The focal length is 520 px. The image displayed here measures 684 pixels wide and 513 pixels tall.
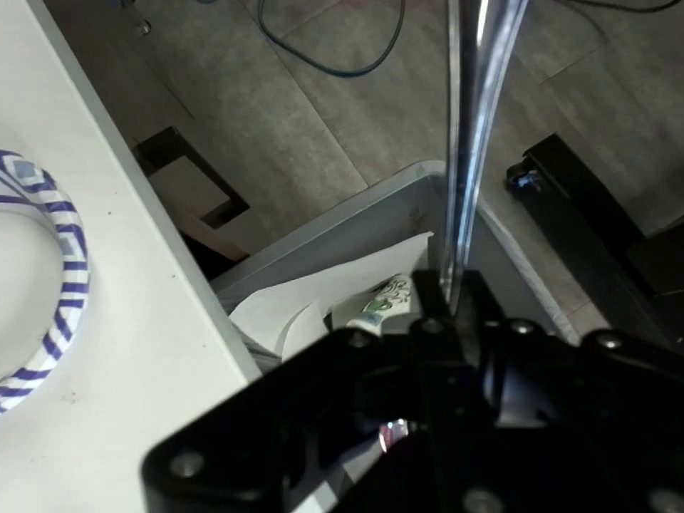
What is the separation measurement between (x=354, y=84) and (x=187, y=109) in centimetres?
41.0

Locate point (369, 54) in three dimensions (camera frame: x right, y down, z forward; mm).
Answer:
(66, -484, 1254)

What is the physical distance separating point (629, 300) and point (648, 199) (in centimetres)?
26.3

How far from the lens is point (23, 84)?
32.7 centimetres

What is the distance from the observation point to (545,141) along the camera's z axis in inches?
40.56

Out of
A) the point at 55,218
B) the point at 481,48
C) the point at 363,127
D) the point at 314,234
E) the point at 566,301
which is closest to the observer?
the point at 481,48

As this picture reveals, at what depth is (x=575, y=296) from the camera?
1112mm

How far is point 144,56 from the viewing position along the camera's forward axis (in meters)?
1.31

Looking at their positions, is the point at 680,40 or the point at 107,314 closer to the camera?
the point at 107,314

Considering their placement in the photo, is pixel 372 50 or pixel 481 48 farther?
pixel 372 50

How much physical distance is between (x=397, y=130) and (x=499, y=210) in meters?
0.30

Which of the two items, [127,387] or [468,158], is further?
[127,387]

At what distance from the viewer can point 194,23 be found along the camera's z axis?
131.6 centimetres

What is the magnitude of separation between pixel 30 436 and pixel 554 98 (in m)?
1.20

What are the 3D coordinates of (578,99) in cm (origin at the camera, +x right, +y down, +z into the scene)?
(53.6, -35.7, 118.3)

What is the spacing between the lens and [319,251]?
25.47 inches

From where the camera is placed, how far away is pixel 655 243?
0.86m

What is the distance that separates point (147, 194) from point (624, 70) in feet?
3.99

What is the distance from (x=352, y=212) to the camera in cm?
61.4

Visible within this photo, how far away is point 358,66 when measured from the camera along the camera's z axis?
4.105 ft

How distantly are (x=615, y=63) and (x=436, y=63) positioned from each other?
1.330 ft

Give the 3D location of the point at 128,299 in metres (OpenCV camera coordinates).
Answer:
(-0.120, 0.024, 0.296)

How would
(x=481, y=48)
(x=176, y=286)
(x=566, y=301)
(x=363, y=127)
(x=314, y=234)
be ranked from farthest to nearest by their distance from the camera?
1. (x=363, y=127)
2. (x=566, y=301)
3. (x=314, y=234)
4. (x=176, y=286)
5. (x=481, y=48)
